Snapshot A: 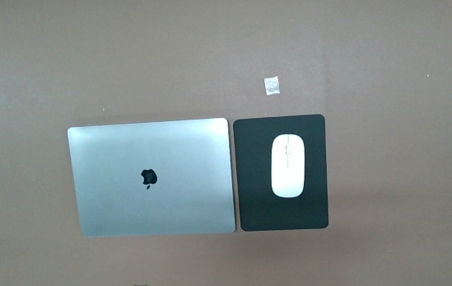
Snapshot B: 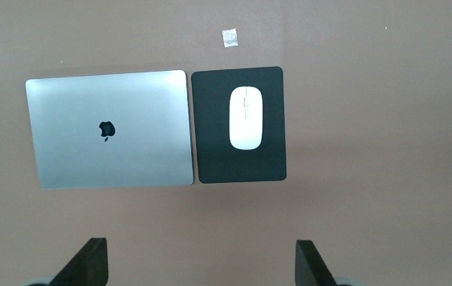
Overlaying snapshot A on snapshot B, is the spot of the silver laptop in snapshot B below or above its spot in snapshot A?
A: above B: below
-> A
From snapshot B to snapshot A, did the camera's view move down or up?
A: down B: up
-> B
